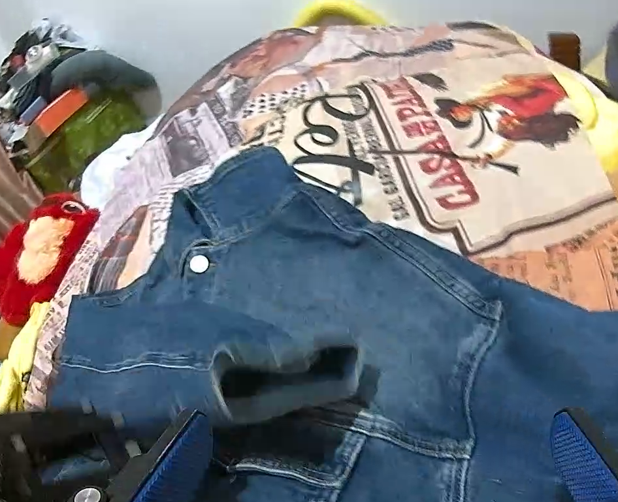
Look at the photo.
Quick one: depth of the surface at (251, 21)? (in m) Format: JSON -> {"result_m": 1.401}
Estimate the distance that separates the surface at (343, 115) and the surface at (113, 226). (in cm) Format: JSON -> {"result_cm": 44.0}
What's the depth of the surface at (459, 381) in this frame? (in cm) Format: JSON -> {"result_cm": 20.7}
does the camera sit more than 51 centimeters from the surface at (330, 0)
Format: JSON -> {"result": true}
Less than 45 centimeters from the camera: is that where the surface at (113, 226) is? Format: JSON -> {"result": false}
